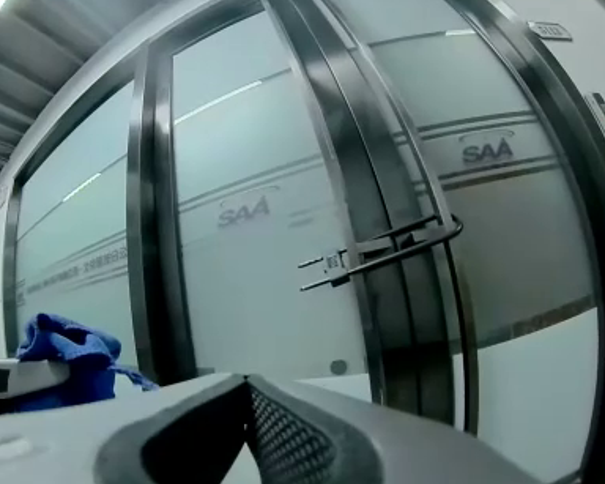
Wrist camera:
Operator: Which is closer to the camera if you compare point (x=202, y=52) and point (x=339, y=111)?
Robot: point (x=339, y=111)
Operator: At what distance from the camera does the cloth located at (x=66, y=344) appear in m? Just the number.
Robot: 0.118
Operator: Measure how far the cloth located at (x=66, y=344) and point (x=459, y=201) are from each other. Give it in m. Just the number.
Robot: 0.853
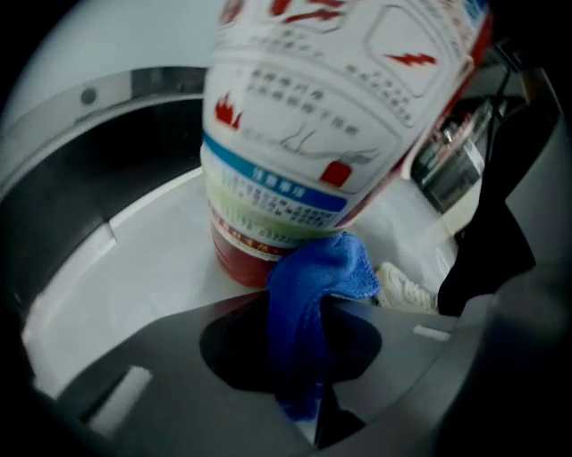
Operator: Which is closer to the camera if you compare point (x=167, y=278) and the blue cloth located at (x=308, y=295)?
Robot: blue cloth located at (x=308, y=295)
Operator: At what distance from the camera does point (x=164, y=258) appear in m? Just the number.
Robot: 0.173
Operator: Measure how far the blue cloth located at (x=308, y=295) and point (x=196, y=184) are from each other. Give it in m. Just the number.
Robot: 0.342
